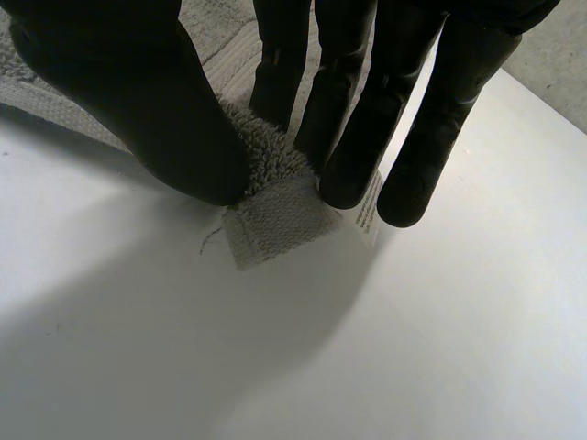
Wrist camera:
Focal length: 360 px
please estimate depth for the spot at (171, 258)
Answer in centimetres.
13.1 cm.
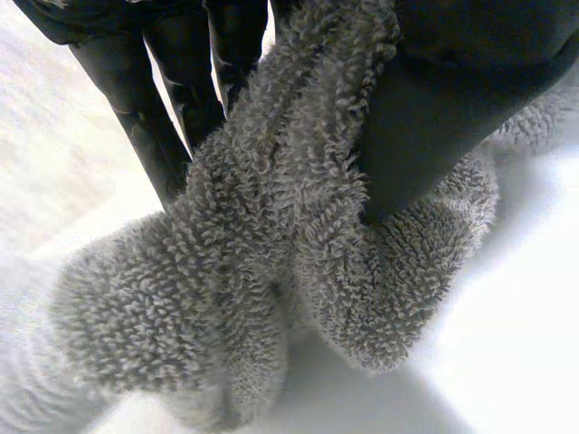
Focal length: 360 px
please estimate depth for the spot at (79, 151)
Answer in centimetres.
60.6 cm.
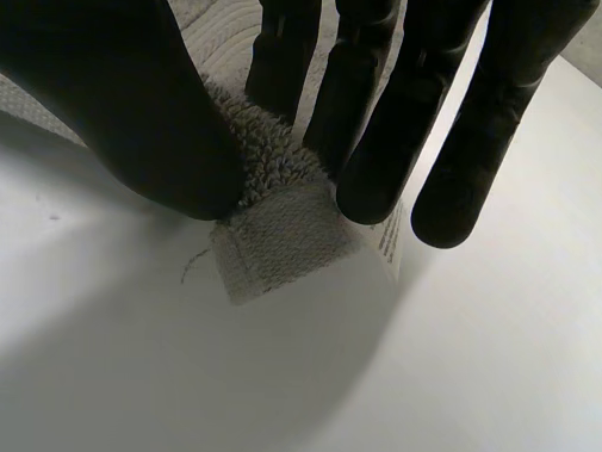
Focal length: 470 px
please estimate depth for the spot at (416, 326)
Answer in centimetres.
17.4 cm.
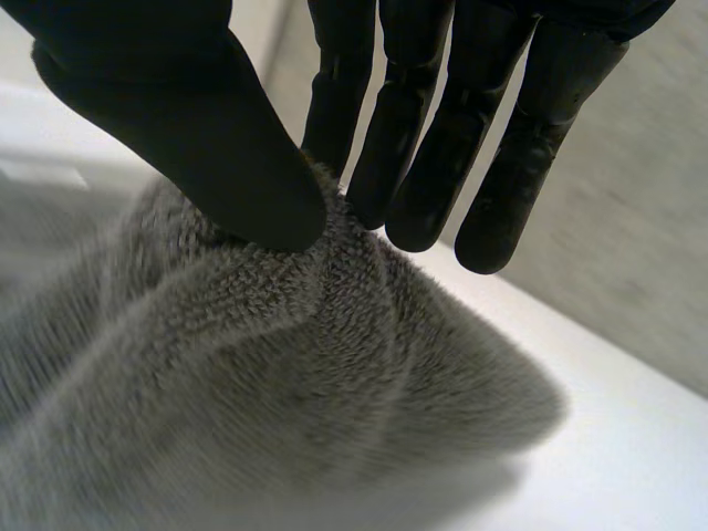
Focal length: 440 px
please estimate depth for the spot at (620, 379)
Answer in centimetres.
47.7 cm.
